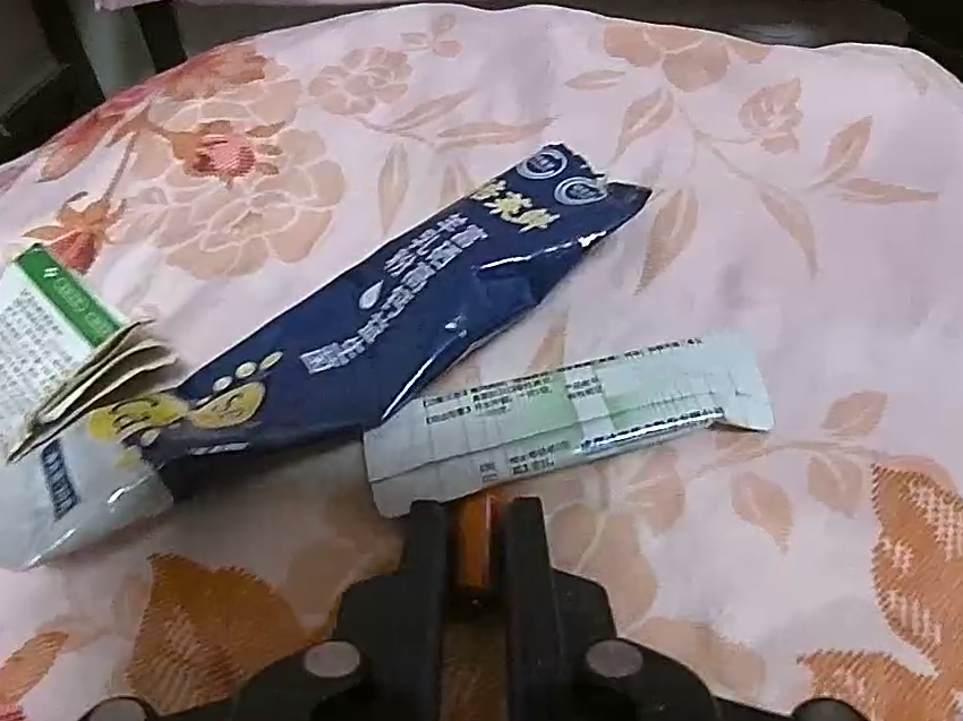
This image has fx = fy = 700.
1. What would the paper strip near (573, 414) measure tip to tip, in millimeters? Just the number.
79
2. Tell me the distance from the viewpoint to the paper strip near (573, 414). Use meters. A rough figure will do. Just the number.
0.13
